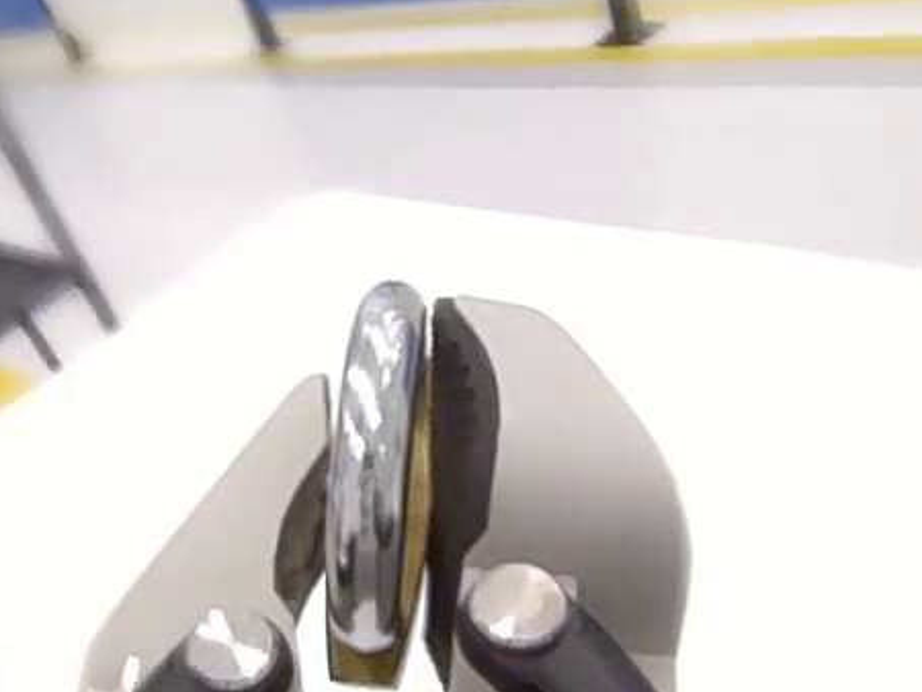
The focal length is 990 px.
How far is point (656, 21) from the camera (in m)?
2.48
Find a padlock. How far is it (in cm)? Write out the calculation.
Position in the image: (365, 504)
Endpoints: (326, 481), (431, 485)
Size in the image = sqrt((431 - 326)^2 + (485 - 481)^2) = 105 px
Actual size: about 1.2 cm
Distance = focal length * actual size / size in the image = 990 * 1.2 / 105 = 11.3 cm
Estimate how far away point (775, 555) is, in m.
0.37
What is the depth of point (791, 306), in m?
0.49
